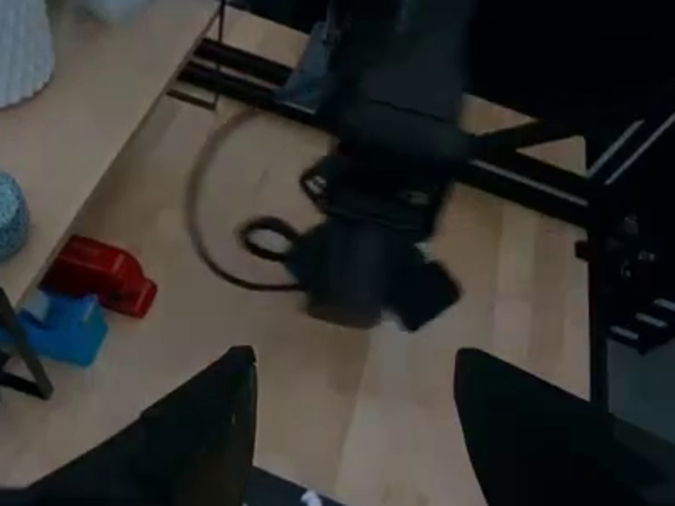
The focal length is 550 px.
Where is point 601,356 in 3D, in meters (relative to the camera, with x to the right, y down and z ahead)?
(0.301, 0.119, 0.640)

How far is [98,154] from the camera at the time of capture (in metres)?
0.431

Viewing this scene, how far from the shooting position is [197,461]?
64 millimetres

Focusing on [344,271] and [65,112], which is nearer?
[344,271]

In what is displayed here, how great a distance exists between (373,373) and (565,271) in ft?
0.999

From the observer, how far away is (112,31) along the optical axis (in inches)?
20.15

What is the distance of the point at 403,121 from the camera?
329 millimetres

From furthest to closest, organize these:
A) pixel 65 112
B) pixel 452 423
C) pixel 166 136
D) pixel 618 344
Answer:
pixel 618 344
pixel 166 136
pixel 452 423
pixel 65 112

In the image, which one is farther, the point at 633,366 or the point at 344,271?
the point at 633,366

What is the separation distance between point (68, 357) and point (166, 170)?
0.821ft

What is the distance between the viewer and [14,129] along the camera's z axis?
0.424 metres

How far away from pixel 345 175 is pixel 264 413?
0.254 metres

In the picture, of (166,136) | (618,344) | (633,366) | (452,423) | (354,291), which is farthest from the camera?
(633,366)

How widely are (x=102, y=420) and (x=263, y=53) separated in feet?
1.778

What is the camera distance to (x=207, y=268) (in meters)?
0.570

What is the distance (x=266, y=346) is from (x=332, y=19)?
20.12 inches

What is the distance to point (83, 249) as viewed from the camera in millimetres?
483

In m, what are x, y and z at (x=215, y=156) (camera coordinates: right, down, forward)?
(-0.147, -0.115, 0.655)

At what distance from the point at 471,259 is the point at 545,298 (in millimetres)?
99

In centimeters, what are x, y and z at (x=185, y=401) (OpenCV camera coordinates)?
(-2.2, 2.2, 7.7)

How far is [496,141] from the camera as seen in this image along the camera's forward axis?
2.233 ft

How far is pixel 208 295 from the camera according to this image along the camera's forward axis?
0.553 meters

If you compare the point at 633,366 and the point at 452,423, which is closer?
the point at 452,423
